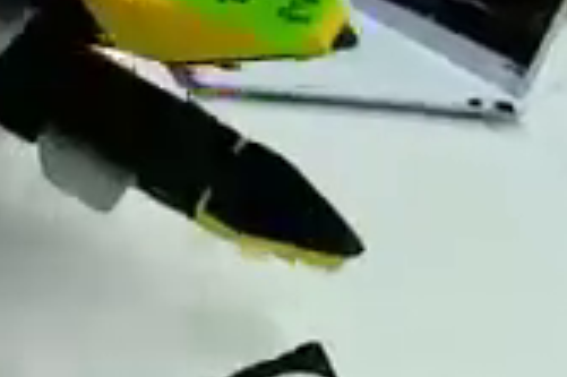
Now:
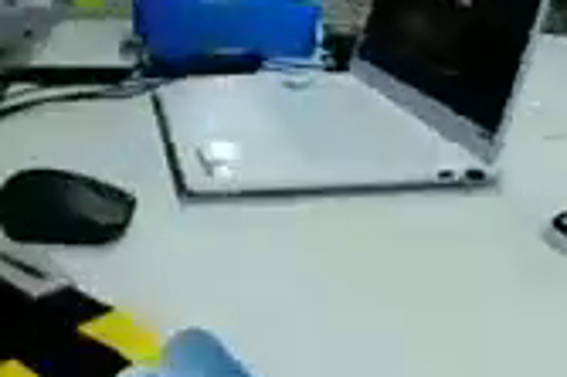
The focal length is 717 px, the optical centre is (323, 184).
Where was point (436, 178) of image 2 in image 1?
[463, 105]
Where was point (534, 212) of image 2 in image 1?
[566, 153]
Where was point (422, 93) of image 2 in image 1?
[431, 21]
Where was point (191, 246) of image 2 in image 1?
hidden
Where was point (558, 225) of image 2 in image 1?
out of view
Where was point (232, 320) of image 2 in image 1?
hidden
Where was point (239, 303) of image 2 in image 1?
hidden
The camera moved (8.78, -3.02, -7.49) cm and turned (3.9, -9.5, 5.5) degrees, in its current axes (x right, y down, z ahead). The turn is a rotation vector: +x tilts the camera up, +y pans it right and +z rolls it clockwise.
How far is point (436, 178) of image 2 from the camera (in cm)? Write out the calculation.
In image 1: (463, 105)
Lens distortion: small
Corrected for the turn = (463, 105) rotated by (-3.9, 9.5, -5.5) degrees = (584, 132)
Disparity in x = 584 - 436 = 148 px
Pixels from centre = 584 - 323 = 261 px
Depth = (focal length * move right - pixels from centre * move ahead) / disparity = (717 * 8.78 - 261 * (-7.49)) / 148 = (6295.26 - (-1954.89)) / 148 = 8250.15 / 148 = 55.7 cm
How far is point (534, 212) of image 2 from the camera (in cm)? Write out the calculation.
In image 1: (566, 153)
Lens distortion: too large to triangulate
Depth by eye ~ 52.7 cm
